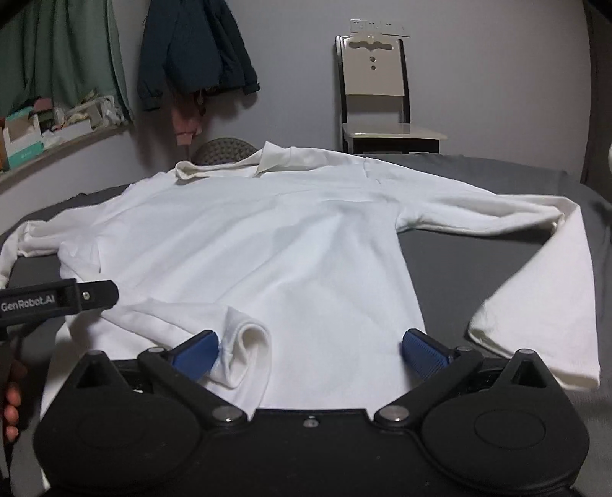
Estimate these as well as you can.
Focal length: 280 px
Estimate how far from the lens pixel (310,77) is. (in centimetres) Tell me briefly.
Relative to the camera, pixel (310,77) sits at a depth of 126.4cm.
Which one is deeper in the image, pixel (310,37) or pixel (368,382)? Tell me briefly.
Of the two, pixel (368,382) and pixel (310,37), the farther is pixel (310,37).
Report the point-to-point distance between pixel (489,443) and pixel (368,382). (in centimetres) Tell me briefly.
The estimated distance from pixel (368,382) to pixel (489,443) is 8.9cm.
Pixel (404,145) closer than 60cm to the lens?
no
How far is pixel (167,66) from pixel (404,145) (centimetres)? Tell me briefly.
Measured point to point, pixel (167,66) and pixel (404,145) are 102.0cm apart.
